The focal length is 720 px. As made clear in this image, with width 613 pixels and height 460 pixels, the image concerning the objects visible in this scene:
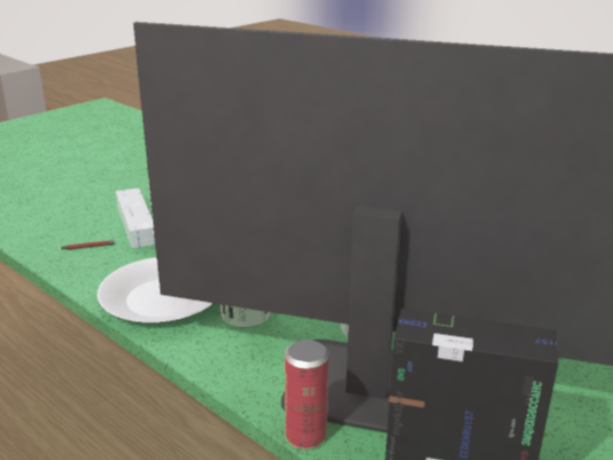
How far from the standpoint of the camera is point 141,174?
168.8cm

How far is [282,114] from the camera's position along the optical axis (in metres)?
0.856

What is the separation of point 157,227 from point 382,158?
1.076 feet

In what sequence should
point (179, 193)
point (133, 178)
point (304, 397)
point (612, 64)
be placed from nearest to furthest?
1. point (612, 64)
2. point (304, 397)
3. point (179, 193)
4. point (133, 178)

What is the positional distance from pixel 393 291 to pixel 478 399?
0.176 m

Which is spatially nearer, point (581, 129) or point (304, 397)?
point (581, 129)

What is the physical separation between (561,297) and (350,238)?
26.5cm

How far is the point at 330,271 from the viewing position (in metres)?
0.935

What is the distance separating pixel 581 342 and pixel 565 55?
0.355m

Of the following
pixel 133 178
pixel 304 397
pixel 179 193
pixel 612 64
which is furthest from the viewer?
pixel 133 178

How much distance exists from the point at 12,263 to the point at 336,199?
2.450 feet

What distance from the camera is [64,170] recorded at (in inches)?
67.29

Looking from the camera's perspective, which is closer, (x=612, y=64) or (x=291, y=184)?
(x=612, y=64)

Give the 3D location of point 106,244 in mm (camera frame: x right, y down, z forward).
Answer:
(-379, 28, 1369)

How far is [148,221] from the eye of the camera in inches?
54.38

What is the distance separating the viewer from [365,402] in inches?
37.99

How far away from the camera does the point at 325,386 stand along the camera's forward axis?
34.10 inches

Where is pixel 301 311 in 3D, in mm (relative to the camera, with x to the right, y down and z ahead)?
(-7, 110, 975)

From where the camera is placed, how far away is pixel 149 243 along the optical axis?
1.375 meters

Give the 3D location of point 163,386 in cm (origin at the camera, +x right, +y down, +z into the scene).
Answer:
(-42.0, 45.9, 212.2)

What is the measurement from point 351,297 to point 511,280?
197mm

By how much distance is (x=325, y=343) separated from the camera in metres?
1.082

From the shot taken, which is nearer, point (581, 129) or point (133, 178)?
point (581, 129)
